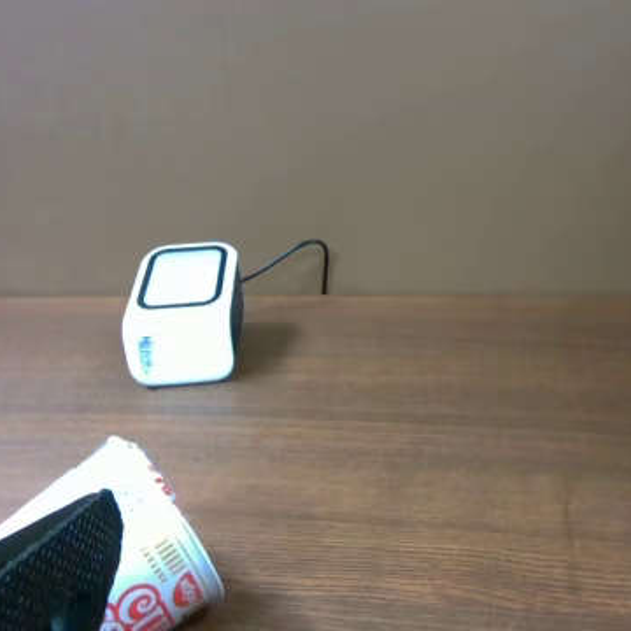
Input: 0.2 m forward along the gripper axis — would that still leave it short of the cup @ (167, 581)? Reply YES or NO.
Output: NO
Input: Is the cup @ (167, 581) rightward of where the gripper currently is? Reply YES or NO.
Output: NO
